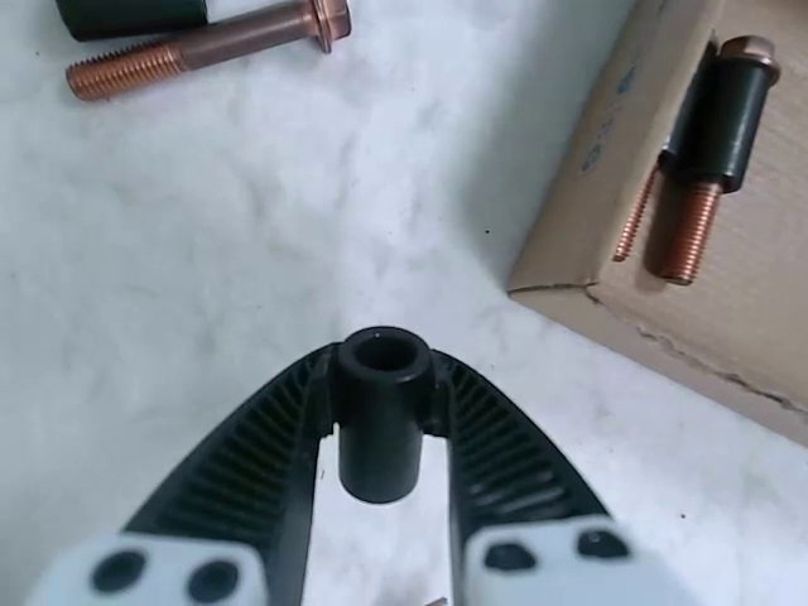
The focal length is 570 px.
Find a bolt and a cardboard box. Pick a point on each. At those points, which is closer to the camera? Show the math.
Bolt: at (133, 68), depth ≈ 14.3 cm
Cardboard box: at (727, 335), depth ≈ 16.7 cm
Depths: 14.3 < 16.7
Closer to the camera: bolt
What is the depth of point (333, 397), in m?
0.124
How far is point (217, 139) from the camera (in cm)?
15.3
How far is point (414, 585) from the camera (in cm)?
15.5
